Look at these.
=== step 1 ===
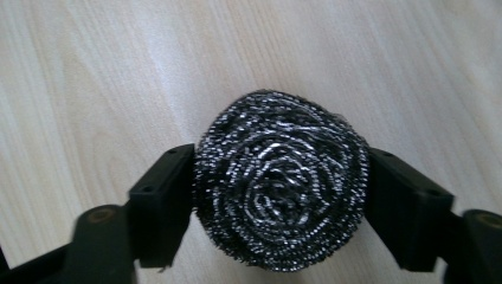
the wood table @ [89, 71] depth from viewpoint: 11.8cm.
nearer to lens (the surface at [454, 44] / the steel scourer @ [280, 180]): The steel scourer @ [280, 180].
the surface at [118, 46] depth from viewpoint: 11.6cm.
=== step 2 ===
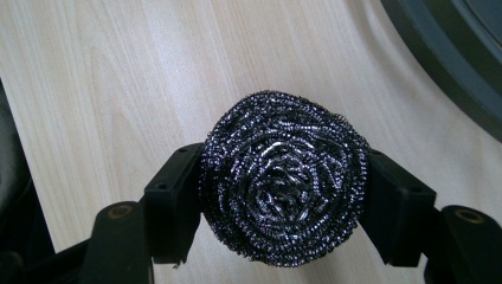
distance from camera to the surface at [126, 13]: 15.6cm.
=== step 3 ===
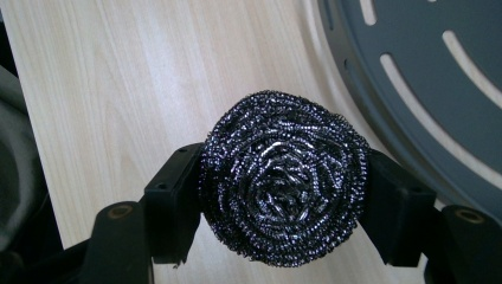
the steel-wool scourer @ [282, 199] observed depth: 6.3cm.
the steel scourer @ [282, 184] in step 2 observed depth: 6.3cm.
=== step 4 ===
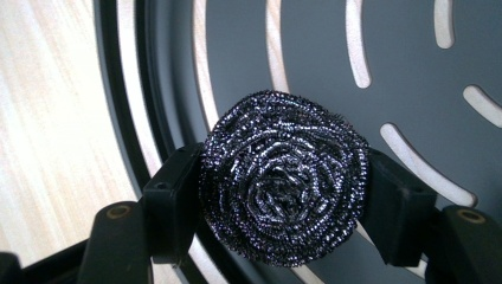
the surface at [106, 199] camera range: 15.5cm.
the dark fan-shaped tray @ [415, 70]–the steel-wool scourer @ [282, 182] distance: 10.4cm.
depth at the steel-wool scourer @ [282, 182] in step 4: 6.3cm.
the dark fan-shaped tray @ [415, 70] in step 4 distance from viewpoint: 12.4cm.
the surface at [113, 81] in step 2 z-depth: 15.8cm.
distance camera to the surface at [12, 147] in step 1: 12.3cm.
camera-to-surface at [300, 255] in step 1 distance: 6.8cm.
